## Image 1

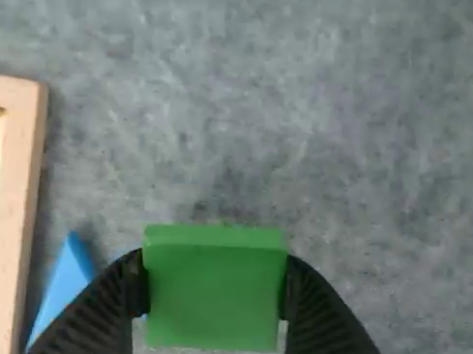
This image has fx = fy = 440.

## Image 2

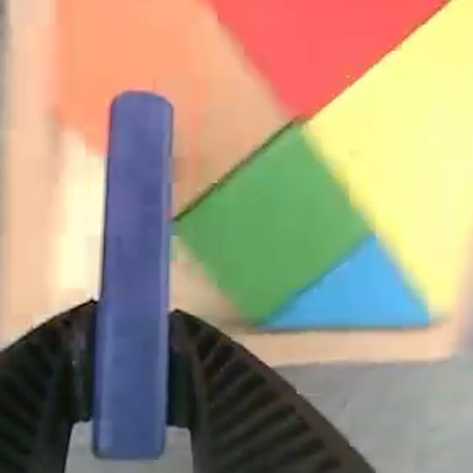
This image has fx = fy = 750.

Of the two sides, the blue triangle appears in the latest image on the right.
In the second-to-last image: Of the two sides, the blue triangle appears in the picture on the left.
